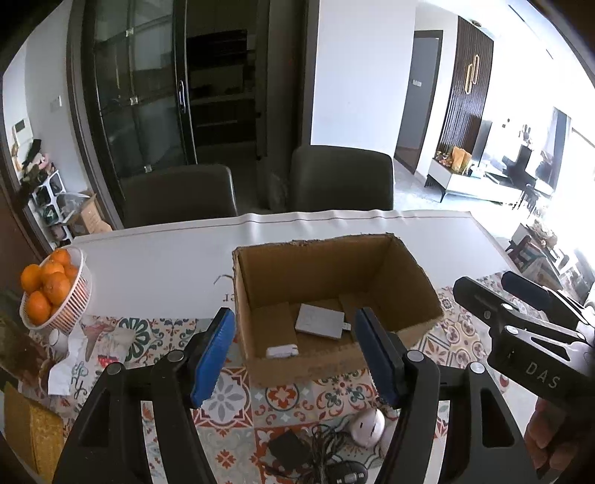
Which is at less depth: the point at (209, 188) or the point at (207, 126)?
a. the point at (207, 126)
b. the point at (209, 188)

b.

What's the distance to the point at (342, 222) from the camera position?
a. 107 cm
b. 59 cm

b.

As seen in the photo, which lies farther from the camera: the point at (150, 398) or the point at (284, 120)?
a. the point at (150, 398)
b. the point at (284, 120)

b.

